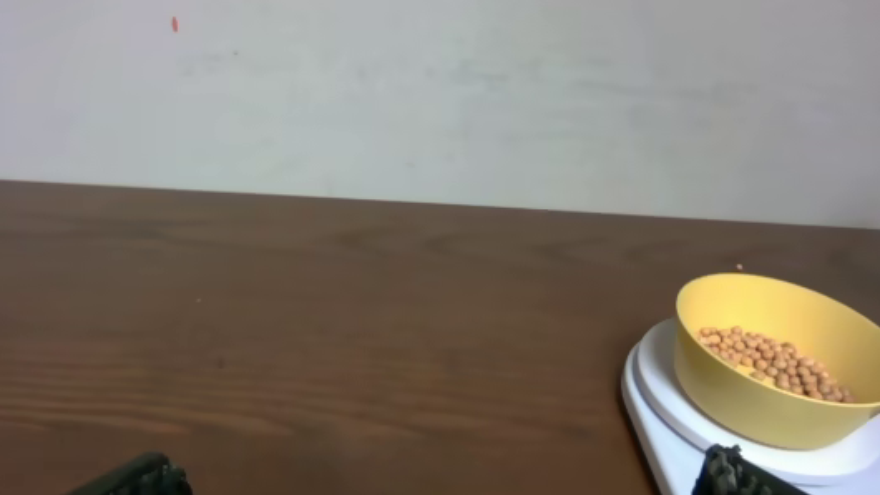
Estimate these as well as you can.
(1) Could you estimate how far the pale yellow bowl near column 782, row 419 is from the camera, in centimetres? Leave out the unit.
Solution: 26.5
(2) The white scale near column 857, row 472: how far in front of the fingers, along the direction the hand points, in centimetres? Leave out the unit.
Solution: 14.3
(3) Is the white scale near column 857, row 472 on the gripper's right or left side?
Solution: right
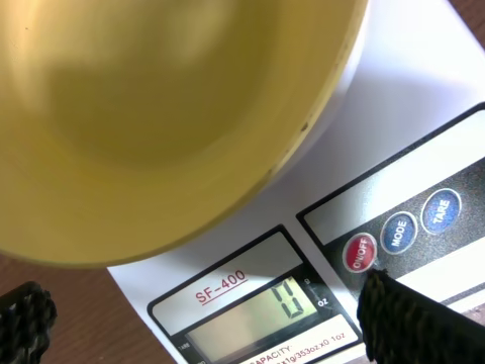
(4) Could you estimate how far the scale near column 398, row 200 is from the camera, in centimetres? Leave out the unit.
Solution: 11.0
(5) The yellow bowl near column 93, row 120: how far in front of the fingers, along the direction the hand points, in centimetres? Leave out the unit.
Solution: 3.8
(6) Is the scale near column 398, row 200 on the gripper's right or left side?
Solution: right
